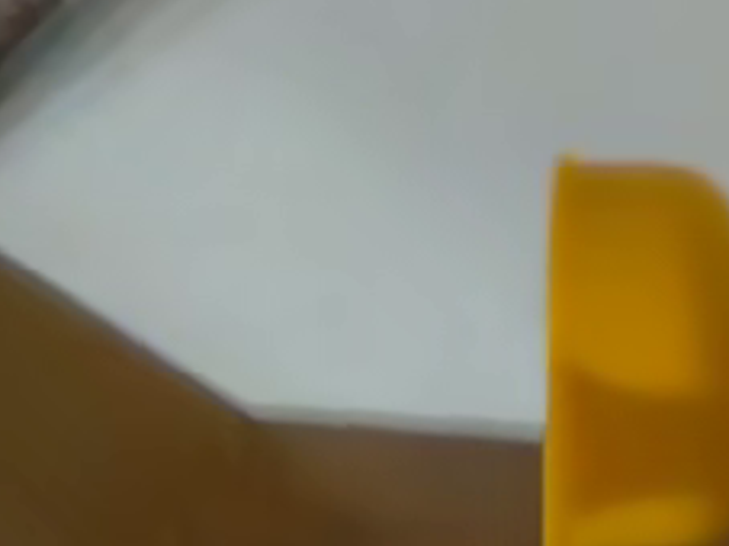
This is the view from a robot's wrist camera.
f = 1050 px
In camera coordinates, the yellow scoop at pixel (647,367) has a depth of 0.094m.
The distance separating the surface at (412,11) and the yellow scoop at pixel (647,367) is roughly 0.280m.
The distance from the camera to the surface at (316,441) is 0.954m.
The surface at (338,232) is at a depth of 0.565m.
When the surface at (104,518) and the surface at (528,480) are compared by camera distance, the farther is the surface at (104,518).
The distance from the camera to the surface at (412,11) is 0.357m.
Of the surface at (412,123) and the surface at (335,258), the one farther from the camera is the surface at (335,258).
